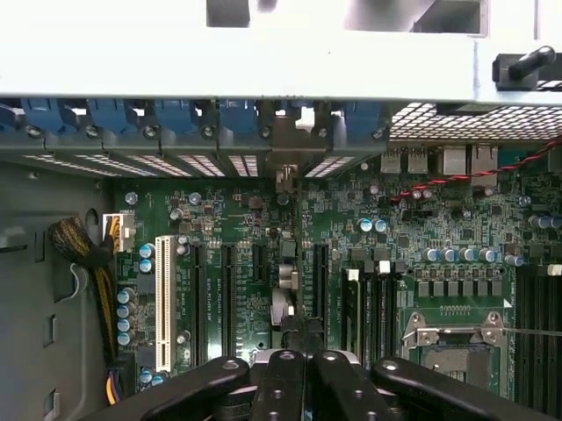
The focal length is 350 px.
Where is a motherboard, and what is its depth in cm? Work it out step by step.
Position in the image: (407, 276)
Opposite edges: (116, 268), (516, 277)
Apparent span = sqrt((516 - 116)^2 + (277 - 268)^2) = 400 px
Actual span ≈ 27.6 cm
Depth = focal length * actual span / apparent span = 350 * 27.6 / 400 = 24.1 cm
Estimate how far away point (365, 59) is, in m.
0.084
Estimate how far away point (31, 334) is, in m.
0.157
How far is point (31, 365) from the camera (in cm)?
15.7
